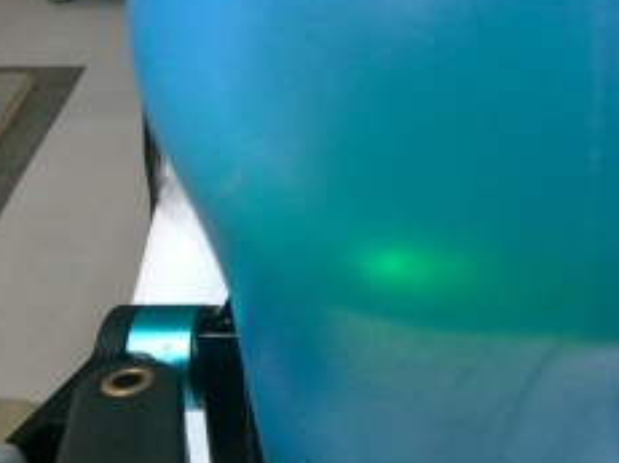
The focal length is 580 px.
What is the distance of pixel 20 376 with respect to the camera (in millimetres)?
1095

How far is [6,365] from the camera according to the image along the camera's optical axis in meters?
1.11

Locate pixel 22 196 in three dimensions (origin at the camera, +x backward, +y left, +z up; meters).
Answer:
(-1.420, 0.669, 0.081)

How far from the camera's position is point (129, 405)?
6.7 cm

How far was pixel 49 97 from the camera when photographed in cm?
169.6

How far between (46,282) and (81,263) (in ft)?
0.25

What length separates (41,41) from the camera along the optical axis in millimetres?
1920

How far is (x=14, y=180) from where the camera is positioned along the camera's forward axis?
1461 mm

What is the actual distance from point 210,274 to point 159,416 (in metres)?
0.27

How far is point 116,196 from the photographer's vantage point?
1399 millimetres

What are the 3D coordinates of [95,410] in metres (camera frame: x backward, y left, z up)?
(-0.067, 0.024, -0.020)

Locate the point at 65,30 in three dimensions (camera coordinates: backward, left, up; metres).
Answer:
(-1.957, 0.784, 0.650)

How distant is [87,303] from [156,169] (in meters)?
0.88

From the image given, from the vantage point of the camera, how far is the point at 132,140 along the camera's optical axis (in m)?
1.54

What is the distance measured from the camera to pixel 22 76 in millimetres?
1730

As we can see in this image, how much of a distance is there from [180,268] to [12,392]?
2.987 feet

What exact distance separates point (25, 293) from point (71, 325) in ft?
0.46
